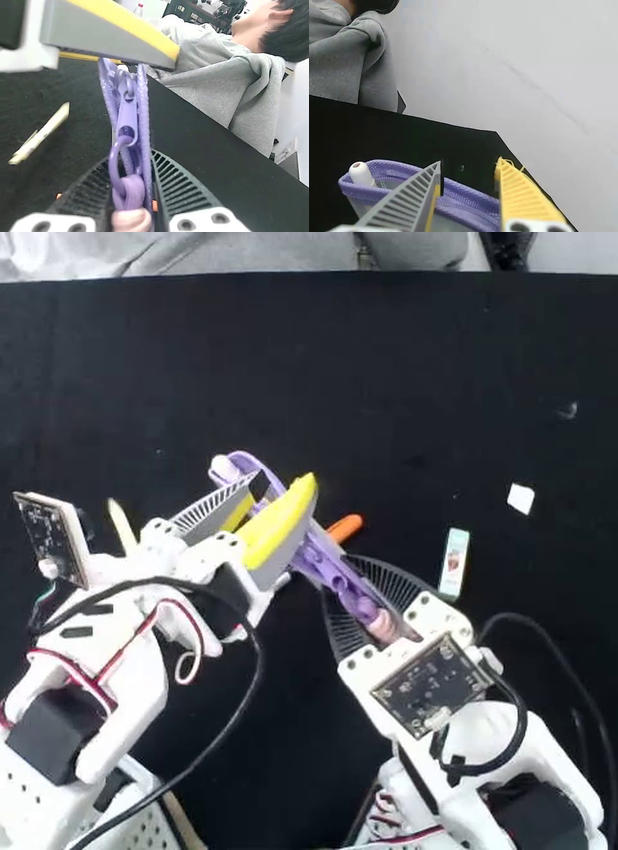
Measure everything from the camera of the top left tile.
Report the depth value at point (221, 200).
13.9 inches
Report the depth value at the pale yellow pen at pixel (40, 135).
12.3 inches
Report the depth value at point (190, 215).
2.9 inches
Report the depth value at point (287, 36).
23.3 inches
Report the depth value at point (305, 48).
23.5 inches
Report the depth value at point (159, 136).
16.1 inches
